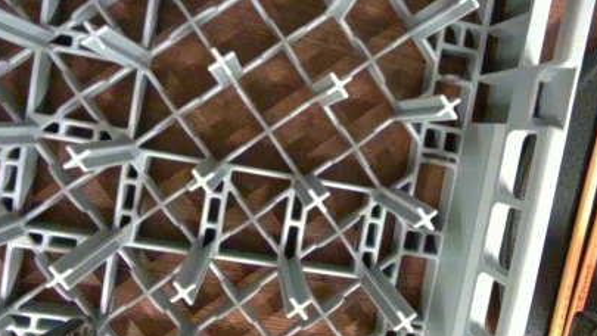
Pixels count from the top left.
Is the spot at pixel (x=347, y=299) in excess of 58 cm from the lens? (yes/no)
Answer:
no
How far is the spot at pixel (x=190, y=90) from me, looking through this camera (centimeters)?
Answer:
29.8
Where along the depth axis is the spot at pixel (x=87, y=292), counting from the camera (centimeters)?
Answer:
29.7
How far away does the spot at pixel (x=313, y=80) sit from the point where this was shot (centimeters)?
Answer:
30.9
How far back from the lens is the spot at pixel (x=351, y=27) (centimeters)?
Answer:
30.8
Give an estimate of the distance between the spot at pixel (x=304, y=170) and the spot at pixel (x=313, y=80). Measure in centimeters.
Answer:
5.8
